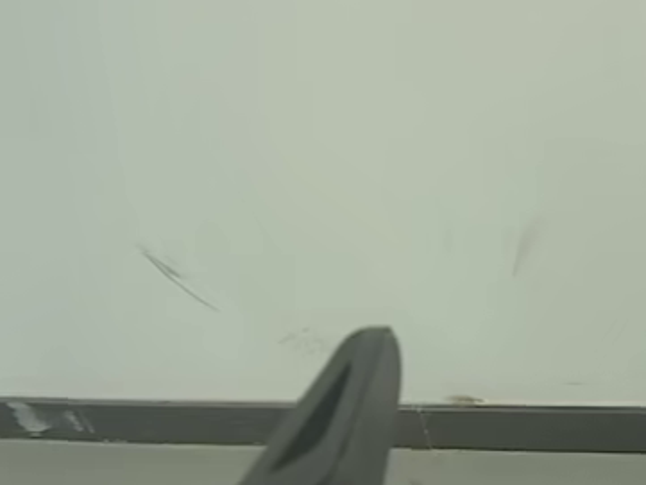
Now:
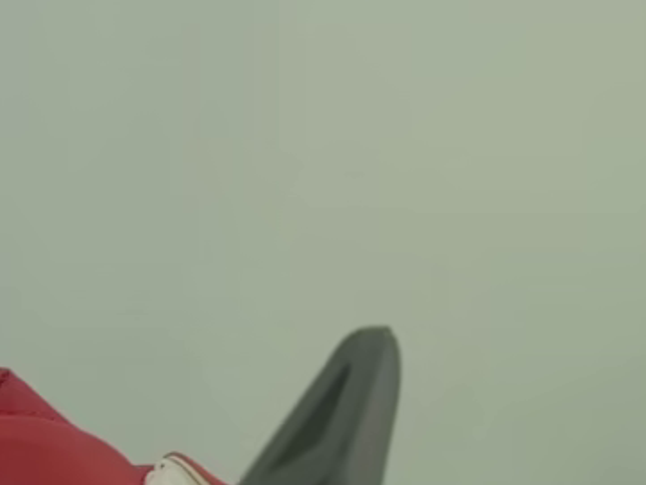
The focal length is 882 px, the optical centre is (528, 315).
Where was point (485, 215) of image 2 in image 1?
out of view
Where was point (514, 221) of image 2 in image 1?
out of view
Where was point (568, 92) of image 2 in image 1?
out of view
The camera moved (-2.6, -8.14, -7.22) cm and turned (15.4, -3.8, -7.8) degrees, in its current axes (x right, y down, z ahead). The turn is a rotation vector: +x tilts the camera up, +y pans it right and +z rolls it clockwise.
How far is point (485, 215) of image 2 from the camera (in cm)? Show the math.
In image 1: out of view, so can't triangulate
Estimated depth ≈ 52.0 cm
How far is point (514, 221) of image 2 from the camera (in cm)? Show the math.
In image 1: out of view, so can't triangulate
Estimated depth ≈ 51.5 cm
